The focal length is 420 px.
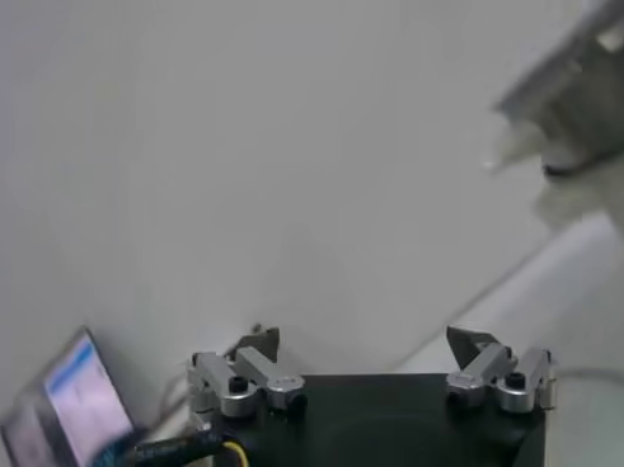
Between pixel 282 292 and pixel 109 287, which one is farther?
pixel 109 287

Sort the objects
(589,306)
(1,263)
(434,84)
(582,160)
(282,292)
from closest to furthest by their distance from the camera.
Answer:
(582,160)
(589,306)
(434,84)
(282,292)
(1,263)

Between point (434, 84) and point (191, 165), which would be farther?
point (191, 165)

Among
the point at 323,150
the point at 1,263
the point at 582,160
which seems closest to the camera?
the point at 582,160

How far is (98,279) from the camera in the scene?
85.9cm

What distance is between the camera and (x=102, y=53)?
2.539 feet

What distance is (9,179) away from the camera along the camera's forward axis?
879mm

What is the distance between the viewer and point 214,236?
77.4 cm

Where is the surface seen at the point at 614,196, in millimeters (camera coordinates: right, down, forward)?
(205, -25, 267)

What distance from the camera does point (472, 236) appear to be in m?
0.651

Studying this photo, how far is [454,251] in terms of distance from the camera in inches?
26.08

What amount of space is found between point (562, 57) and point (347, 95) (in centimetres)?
46.9

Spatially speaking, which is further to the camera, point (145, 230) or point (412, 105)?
point (145, 230)

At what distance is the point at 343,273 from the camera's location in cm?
71.8

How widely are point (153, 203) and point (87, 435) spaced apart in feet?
1.610

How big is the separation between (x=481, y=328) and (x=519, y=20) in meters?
0.448

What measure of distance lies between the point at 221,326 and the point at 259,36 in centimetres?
51.7

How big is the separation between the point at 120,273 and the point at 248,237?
28.6 centimetres

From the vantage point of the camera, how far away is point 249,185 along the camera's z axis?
0.740m

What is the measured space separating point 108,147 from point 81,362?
1.397 feet

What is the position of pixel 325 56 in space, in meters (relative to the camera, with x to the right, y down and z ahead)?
(0.024, -0.283, 0.669)

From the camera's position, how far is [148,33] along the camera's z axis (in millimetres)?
742

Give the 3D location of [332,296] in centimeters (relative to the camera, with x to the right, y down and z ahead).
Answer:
(3.7, 11.0, 73.0)
